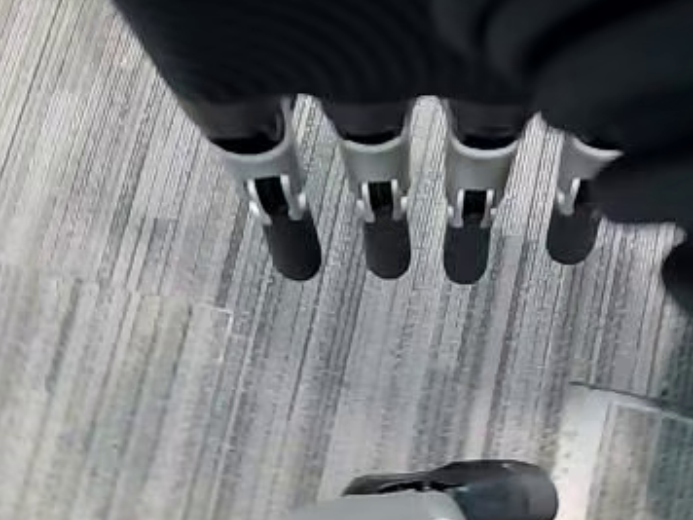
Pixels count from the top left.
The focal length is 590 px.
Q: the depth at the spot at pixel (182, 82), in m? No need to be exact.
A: 0.09 m
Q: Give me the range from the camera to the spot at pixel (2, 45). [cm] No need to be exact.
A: 72 cm
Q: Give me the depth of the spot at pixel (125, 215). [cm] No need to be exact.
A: 64 cm
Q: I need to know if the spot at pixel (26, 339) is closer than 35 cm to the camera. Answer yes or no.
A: No
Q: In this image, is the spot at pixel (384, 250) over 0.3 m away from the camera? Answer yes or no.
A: No
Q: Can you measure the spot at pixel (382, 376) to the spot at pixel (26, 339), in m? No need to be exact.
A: 0.36 m
